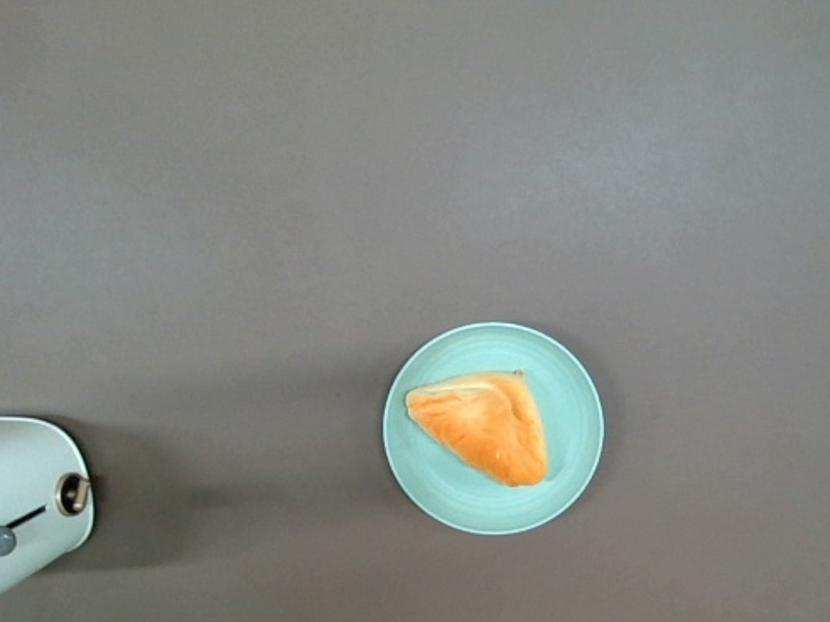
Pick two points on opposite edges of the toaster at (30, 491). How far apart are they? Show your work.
Physical span ≈ 14.0 cm
Opposite edges: (30, 418), (30, 575)
Span in pixels = 575 − 418 = 157 px
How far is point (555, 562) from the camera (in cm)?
64.5
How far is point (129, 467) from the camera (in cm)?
62.0
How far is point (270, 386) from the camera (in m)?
0.603
